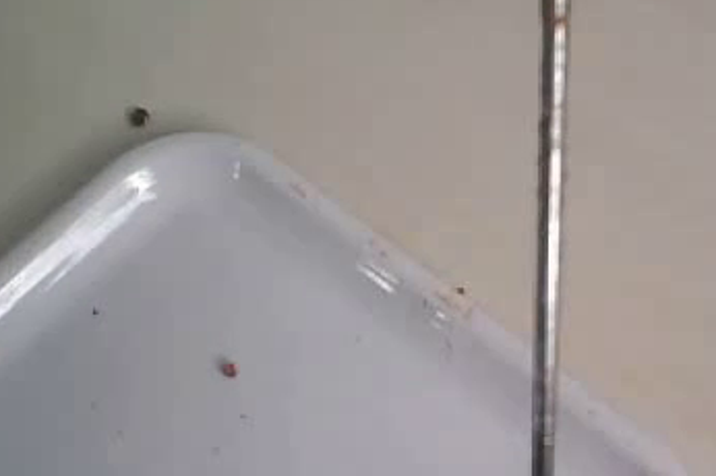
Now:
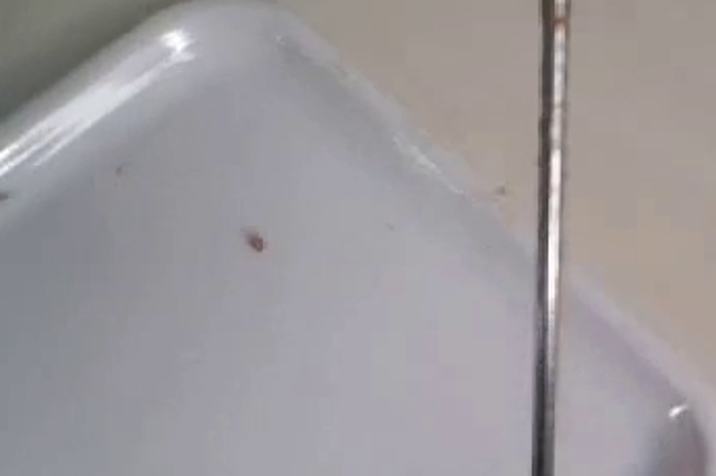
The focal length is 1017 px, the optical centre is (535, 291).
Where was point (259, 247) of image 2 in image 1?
[231, 373]
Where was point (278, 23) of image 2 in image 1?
[235, 155]
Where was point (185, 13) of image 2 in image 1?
[146, 154]
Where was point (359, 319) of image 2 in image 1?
[333, 431]
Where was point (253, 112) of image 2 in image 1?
[218, 242]
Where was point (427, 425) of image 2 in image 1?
out of view
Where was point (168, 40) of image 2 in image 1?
[132, 181]
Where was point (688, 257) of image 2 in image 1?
[644, 337]
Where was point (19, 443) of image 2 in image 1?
out of view
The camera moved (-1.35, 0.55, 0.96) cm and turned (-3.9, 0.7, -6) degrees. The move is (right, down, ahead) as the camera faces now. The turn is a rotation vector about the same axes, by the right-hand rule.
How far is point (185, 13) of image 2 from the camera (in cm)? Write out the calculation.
Match in image 1: (146, 154)
Lens distortion: small
With the camera's turn undone = (146, 154) rotated by (3.9, -0.7, 6) degrees = (147, 41)
Parallax in x = 147 - 185 = -38 px
Pixels from centre = 147 - 535 = -388 px
Depth = (focal length × move right - pixels from centre × move ahead) / parallax = (1017 × (-1.35) - (-388) × 0.96) / (-38) = (-1372.95 - (-372.48)) / (-38) = -1000.47 / (-38) = 26.3 cm
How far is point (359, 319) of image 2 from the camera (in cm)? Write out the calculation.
Match in image 1: (333, 431)
Lens distortion: small
With the camera's turn undone = (333, 431) rotated by (3.9, -0.7, 6) degrees = (312, 339)
Parallax in x = 312 - 359 = -47 px
Pixels from centre = 312 - 535 = -223 px
Depth = (focal length × move right - pixels from centre × move ahead) / parallax = (1017 × (-1.35) - (-223) × 0.96) / (-47) = (-1372.95 - (-214.08)) / (-47) = -1158.87 / (-47) = 24.7 cm
